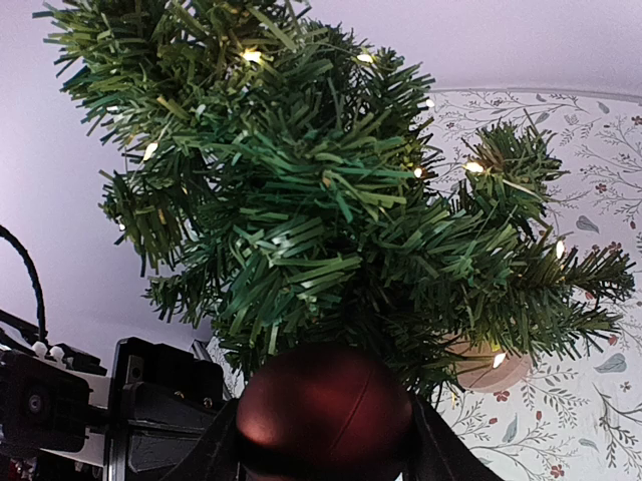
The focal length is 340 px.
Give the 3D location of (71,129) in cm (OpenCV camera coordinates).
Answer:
(-47.6, -20.7, 50.5)

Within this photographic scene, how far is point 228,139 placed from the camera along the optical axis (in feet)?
0.337

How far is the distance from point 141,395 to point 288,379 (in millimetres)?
113

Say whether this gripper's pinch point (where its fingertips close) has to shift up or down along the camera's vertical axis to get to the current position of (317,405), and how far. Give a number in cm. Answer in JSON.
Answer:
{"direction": "up", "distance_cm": 1.7}

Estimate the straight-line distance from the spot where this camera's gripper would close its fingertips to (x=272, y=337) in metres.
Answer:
0.030

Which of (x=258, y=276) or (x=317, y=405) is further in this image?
(x=258, y=276)

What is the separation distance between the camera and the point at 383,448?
67mm

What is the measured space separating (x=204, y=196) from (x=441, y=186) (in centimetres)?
43.7

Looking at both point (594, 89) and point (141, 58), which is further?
point (594, 89)

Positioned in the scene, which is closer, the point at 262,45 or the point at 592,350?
the point at 262,45

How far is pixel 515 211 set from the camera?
118 millimetres

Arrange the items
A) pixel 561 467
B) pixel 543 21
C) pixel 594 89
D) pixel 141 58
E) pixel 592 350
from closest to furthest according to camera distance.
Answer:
pixel 141 58 → pixel 561 467 → pixel 592 350 → pixel 543 21 → pixel 594 89

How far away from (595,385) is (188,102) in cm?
38.2

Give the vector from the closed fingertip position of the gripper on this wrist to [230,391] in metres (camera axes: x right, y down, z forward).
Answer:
(-0.178, 0.239, 0.498)

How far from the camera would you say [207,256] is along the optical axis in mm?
139

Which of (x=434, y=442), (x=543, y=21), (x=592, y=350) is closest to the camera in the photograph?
(x=434, y=442)

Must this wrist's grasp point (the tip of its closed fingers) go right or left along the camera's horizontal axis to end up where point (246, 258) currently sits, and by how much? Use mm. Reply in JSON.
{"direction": "left", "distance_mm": 27}

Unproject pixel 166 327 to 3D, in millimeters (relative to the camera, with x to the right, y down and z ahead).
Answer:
(-367, 207, 726)

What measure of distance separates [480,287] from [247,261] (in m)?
0.074

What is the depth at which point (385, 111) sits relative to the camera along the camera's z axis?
0.127 metres

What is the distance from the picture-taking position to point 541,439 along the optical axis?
0.246m

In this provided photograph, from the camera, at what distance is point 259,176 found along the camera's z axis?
110 mm

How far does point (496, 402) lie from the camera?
29.9 centimetres

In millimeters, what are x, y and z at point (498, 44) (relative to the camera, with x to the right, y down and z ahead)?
(279, -309, 435)

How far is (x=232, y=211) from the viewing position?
11.9cm

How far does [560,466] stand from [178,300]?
1.156ft
